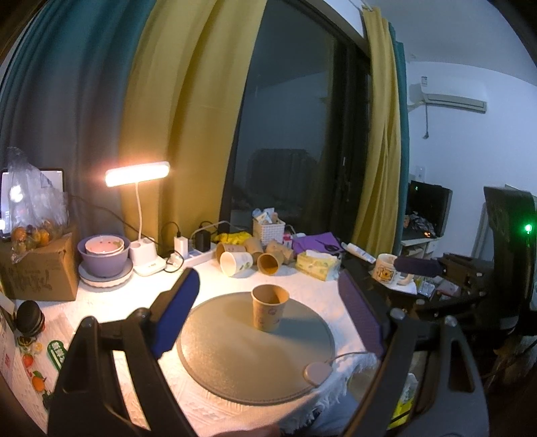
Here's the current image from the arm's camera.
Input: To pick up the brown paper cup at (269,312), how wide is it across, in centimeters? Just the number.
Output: 5.9
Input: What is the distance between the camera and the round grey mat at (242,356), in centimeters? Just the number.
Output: 30.4
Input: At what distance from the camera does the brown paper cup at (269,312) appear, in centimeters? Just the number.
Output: 35.2
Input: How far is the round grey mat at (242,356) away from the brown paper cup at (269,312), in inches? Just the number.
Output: 3.9
